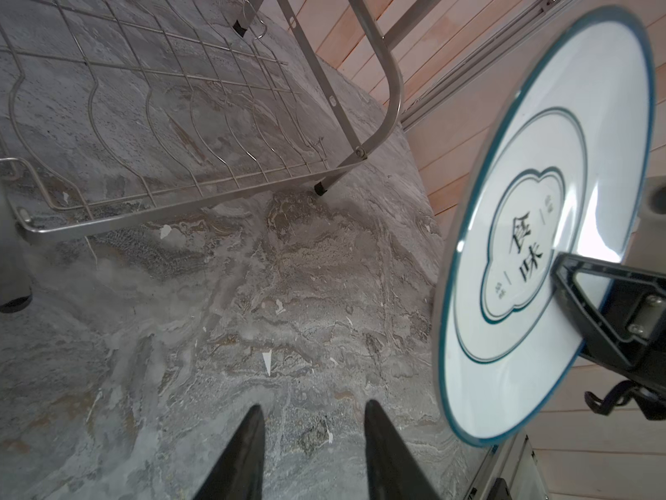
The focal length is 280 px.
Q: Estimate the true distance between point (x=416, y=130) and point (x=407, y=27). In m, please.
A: 0.516 m.
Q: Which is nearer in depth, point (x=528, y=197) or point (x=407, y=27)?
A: Point (x=528, y=197).
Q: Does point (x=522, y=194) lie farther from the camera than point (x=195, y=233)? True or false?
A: False.
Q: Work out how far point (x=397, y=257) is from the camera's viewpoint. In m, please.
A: 0.474 m.
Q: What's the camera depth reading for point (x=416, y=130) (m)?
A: 0.758 m.
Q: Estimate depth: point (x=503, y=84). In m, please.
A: 0.645 m.
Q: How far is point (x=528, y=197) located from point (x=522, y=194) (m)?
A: 0.008 m.
